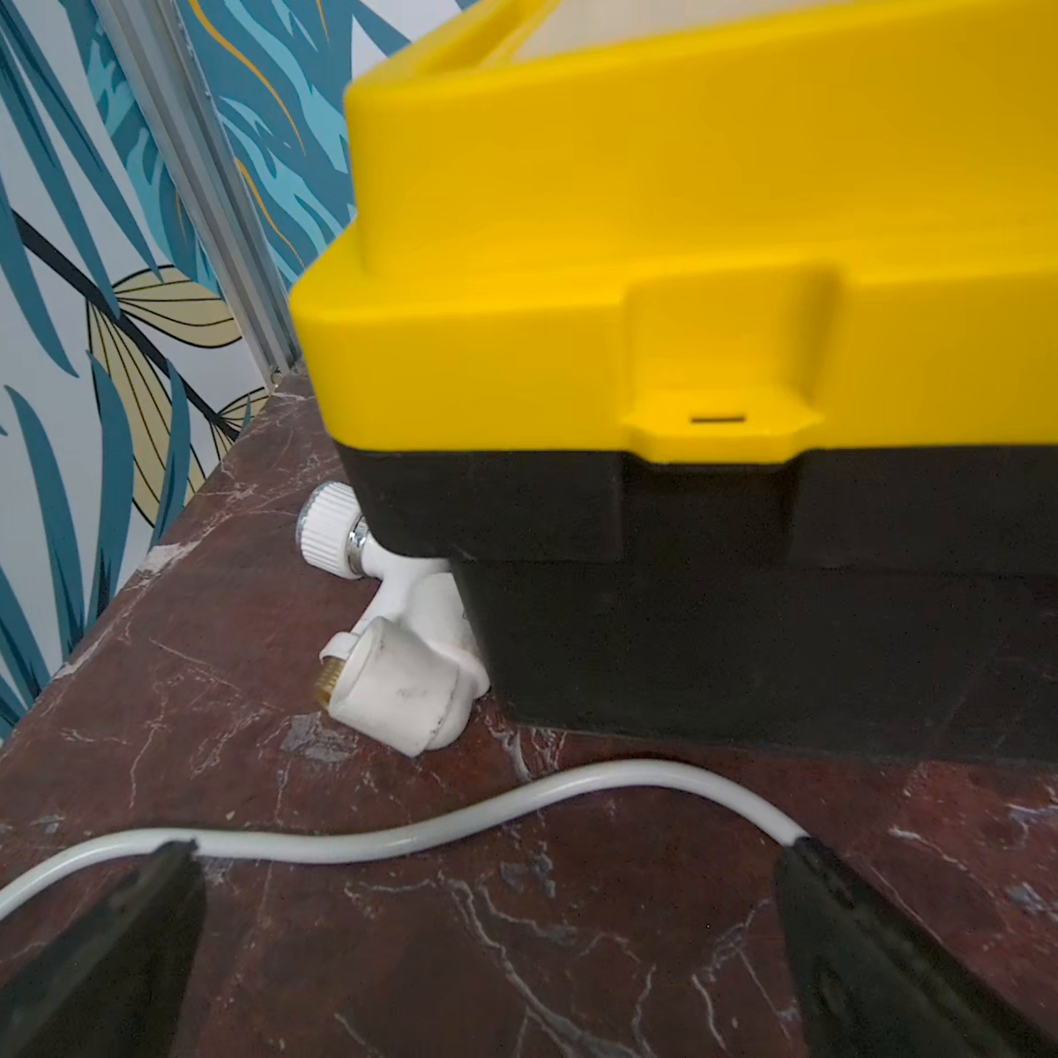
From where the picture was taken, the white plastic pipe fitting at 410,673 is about 19 centimeters away.
